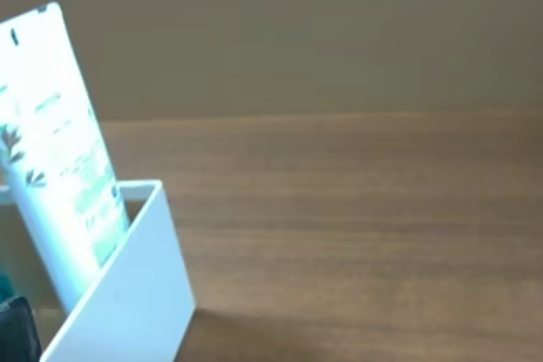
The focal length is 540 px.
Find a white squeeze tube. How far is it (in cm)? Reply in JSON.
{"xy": [12, 62], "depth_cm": 24.6}
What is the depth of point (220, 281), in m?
0.391
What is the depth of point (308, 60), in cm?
60.9
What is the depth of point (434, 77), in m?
0.594
